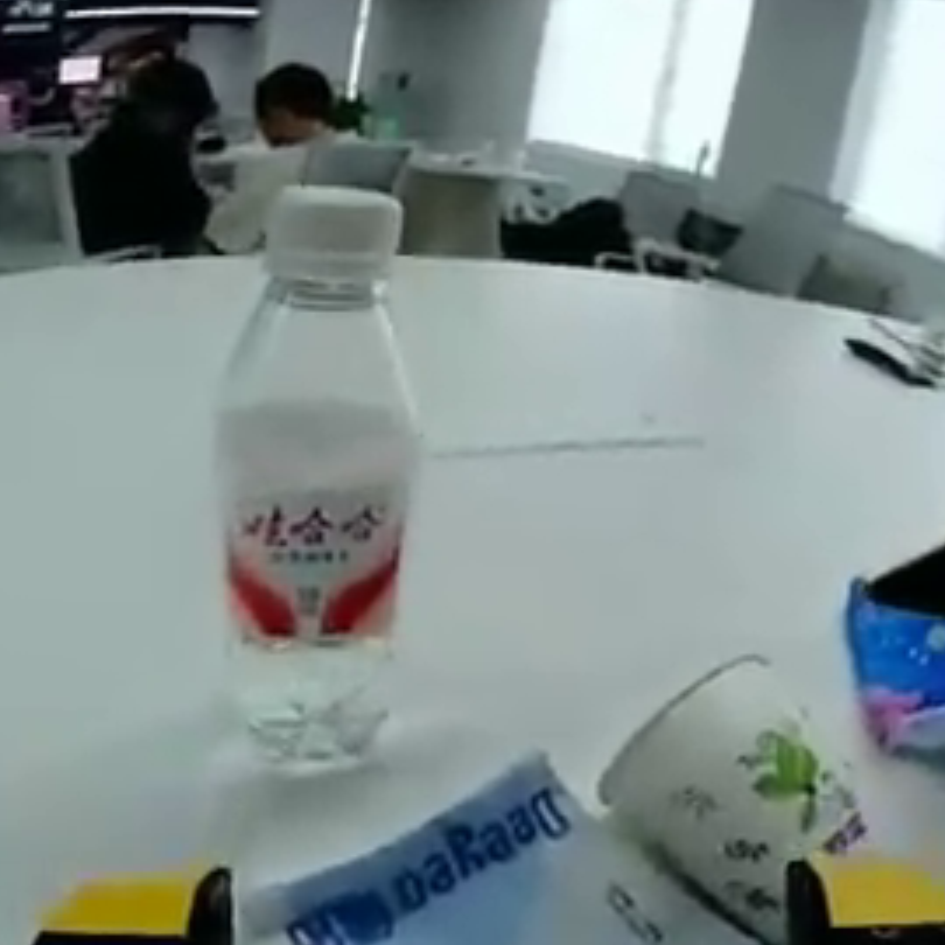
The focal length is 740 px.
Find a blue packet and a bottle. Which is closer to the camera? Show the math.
Blue packet: at (929, 708), depth ≈ 28.2 cm
Bottle: at (316, 411), depth ≈ 16.8 cm
Depths: 16.8 < 28.2
Closer to the camera: bottle
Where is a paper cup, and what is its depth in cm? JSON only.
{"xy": [729, 789], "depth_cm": 18.9}
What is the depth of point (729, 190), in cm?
289.4
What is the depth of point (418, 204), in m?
3.157
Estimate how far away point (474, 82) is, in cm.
446.8
